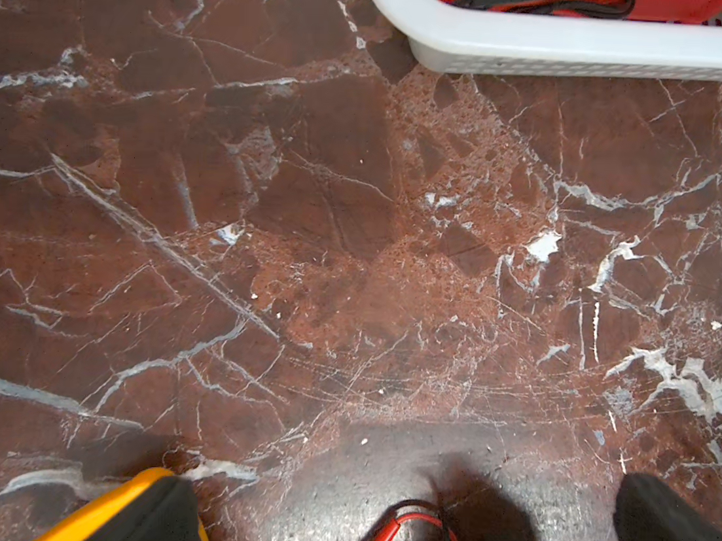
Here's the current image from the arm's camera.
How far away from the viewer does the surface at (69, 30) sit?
Approx. 9.2 in.

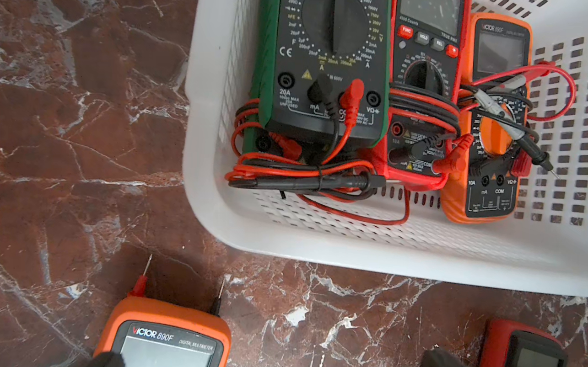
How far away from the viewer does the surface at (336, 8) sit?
Approx. 7.8 in.

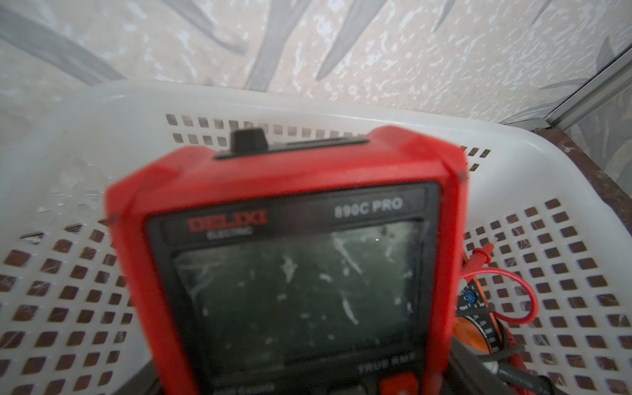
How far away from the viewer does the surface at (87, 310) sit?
Approx. 5.2 in.

